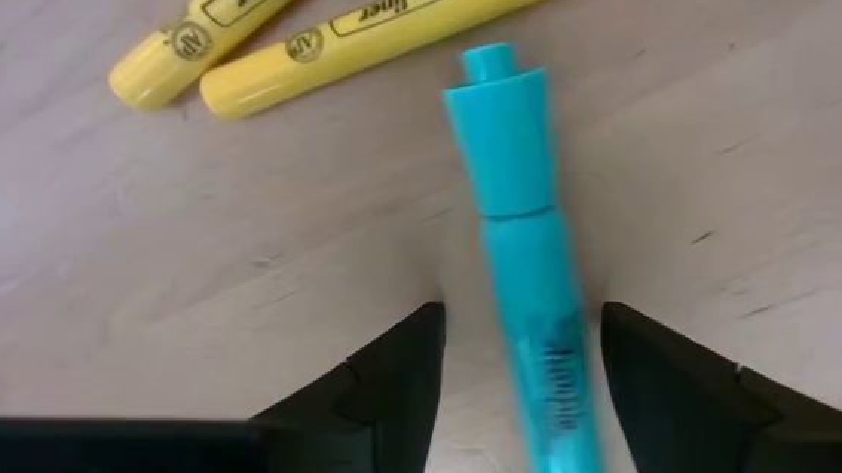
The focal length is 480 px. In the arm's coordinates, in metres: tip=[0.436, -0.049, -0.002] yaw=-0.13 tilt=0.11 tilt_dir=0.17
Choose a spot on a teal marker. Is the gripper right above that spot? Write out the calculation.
Teal marker: at (521, 249)
Where the gripper would land: (507, 322)
Error right in the picture ≈ 0.000 m
Error up in the picture ≈ 0.021 m
Picture right, in the arm's axes = (cos(yaw), sin(yaw)) = (cos(-0.13), sin(-0.13)) = (0.992, -0.130)
Picture up, in the arm's axes = (-sin(yaw), cos(yaw)) = (0.130, 0.992)
Move = error right × picture right + error up × picture up = 0.000 × (0.992, -0.130) + 0.021 × (0.130, 0.992) = (0.003, 0.021) m
New position = tip + move = (0.436, -0.049) + (0.003, 0.021) = (0.439, -0.028) m
Length of the move = √(0.003² + 0.021²) = 0.021 m
Lined up (within 0.02 m)? 0.021 ≥ 0.02, so no
